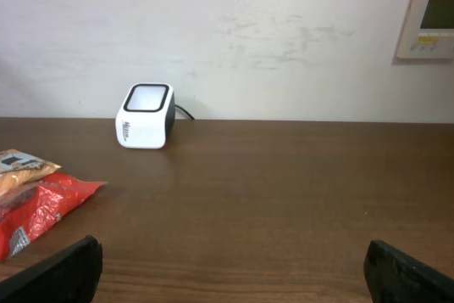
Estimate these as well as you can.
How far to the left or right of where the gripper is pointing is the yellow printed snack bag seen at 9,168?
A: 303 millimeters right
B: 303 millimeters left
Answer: B: 303 millimeters left
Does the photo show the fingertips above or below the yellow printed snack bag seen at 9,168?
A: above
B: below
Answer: B: below
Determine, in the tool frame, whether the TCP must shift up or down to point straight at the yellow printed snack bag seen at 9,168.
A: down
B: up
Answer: A: down
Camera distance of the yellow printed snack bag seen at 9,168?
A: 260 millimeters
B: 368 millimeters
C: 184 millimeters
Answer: B: 368 millimeters
